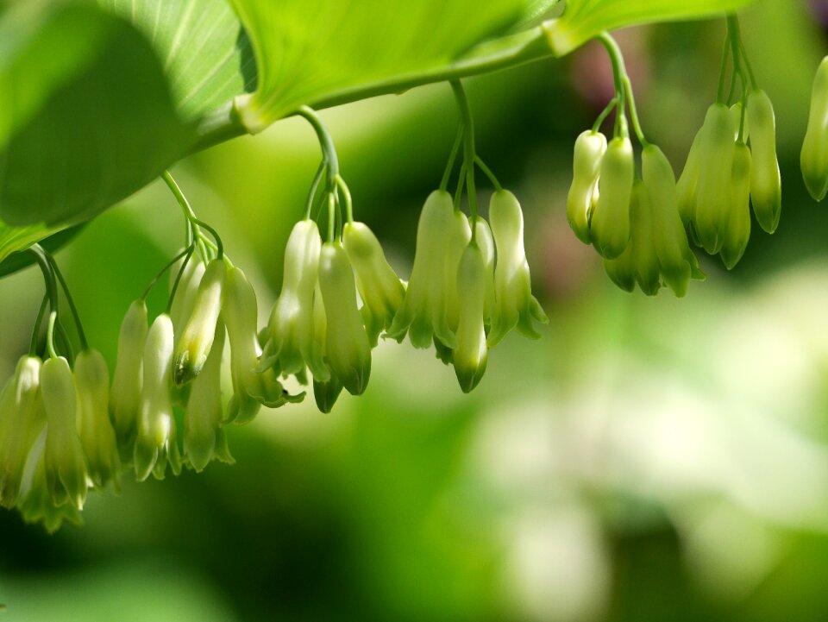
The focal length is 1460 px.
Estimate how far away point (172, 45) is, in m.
0.157
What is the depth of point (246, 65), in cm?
16.3
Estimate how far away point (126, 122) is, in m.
0.139
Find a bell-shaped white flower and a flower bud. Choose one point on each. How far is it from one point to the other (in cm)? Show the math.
Bell-shaped white flower: pixel (297, 309), depth ≈ 16.8 cm
Flower bud: pixel (157, 406), depth ≈ 17.2 cm
Offset across the image ≈ 2.0 cm
Depth offset = 17.2 − 16.8 = 0.4 cm
Distance = √(offset across the image² + depth offset²) = √(2.0² + 0.4²) = 2.0 cm
